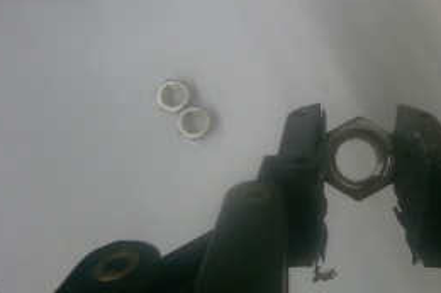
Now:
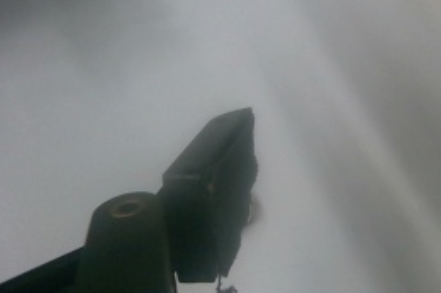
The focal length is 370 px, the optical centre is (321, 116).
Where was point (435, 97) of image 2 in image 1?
[391, 33]
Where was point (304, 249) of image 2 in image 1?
[255, 160]
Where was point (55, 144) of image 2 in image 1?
[23, 47]
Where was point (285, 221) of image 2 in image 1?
[241, 134]
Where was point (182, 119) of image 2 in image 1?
[149, 33]
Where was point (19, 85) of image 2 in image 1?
out of view
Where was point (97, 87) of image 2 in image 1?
out of view
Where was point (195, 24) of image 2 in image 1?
out of view
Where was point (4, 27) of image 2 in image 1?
out of view
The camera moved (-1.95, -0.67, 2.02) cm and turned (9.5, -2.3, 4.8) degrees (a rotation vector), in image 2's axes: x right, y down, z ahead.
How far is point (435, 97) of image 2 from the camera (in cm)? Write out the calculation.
Match in image 1: (391, 33)
Lens distortion: small
With the camera's turn undone = (391, 33) rotated by (-9.5, 2.3, -4.8) degrees = (400, 89)
Parallax in x = 400 - 435 = -35 px
Pixels from centre = 400 - 321 = 79 px
Depth = (focal length * move right - pixels from centre * move ahead) / parallax = (370 * (-1.95) - 79 * 2.02) / (-35) = (-721.5 - 159.58) / (-35) = -881.08 / (-35) = 25.2 cm
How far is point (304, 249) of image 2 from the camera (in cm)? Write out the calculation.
Match in image 1: (255, 160)
Lens distortion: small
With the camera's turn undone = (255, 160) rotated by (-9.5, 2.3, -4.8) degrees = (275, 229)
Parallax in x = 275 - 304 = -29 px
Pixels from centre = 275 - 321 = -46 px
Depth = (focal length * move right - pixels from centre * move ahead) / parallax = (370 * (-1.95) - (-46) * 2.02) / (-29) = (-721.5 - (-92.92)) / (-29) = -628.58 / (-29) = 21.7 cm
